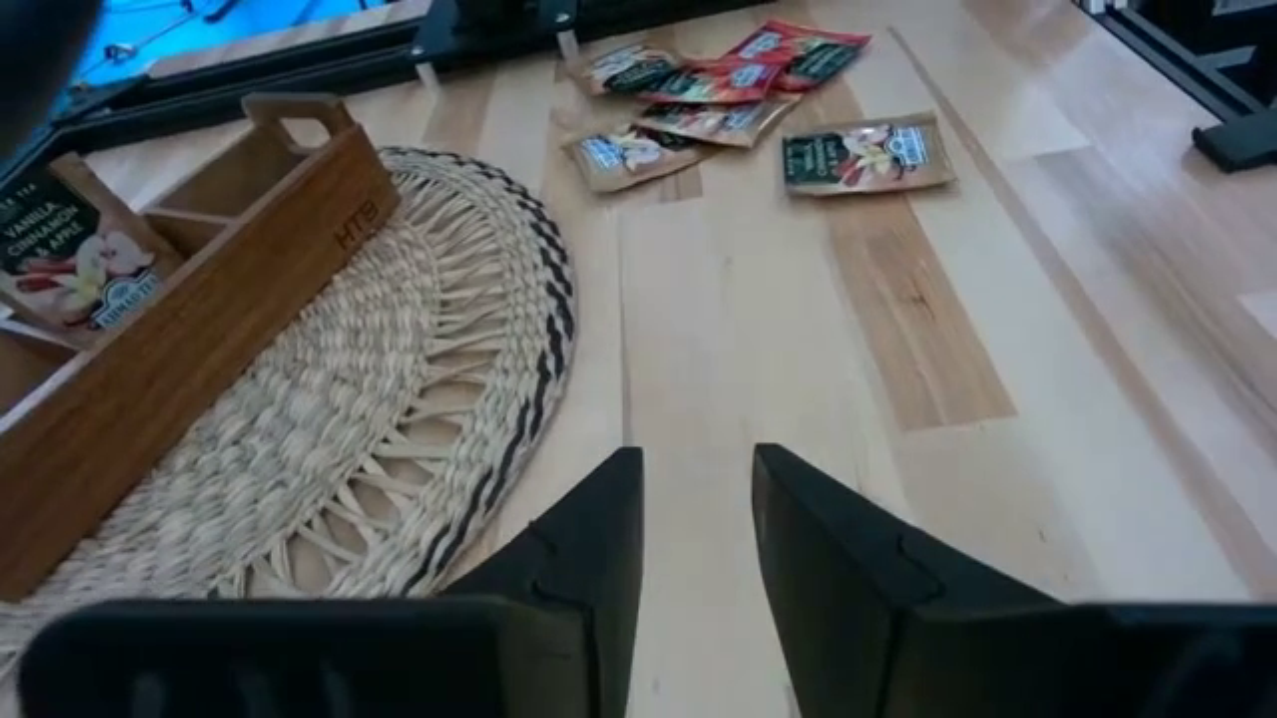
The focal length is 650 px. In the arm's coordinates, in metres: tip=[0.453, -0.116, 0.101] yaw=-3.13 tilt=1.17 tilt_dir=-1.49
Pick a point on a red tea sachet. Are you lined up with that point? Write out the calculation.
Red tea sachet: pixel (729, 80)
Where the gripper would land if it went straight down: (742, 691)
Offset right in the image: about 0.031 m (as if seen from straight overhead; perspective puts the point's pixel left of the landing spot)
Offset up in the image: about 0.321 m
Image right, in the arm's axes = (cos(yaw), sin(yaw)) = (cos(-3.13), sin(-3.13)) = (-1.000, -0.012)
Image up, in the arm's axes = (-sin(yaw), cos(yaw)) = (0.012, -1.000)
Move = offset right * image right + offset up * image up = 0.031 * (-1.000, -0.012) + 0.321 * (0.012, -1.000) = (-0.027, -0.321) m
Goal = tip + move = (0.453, -0.116) + (-0.027, -0.321) = (0.426, -0.437) m
Distance to move = sqrt((-0.027)^2 + (-0.321)^2) = 0.322 m
Lined up (within 0.02 m)? 0.322 >= 0.02, so no
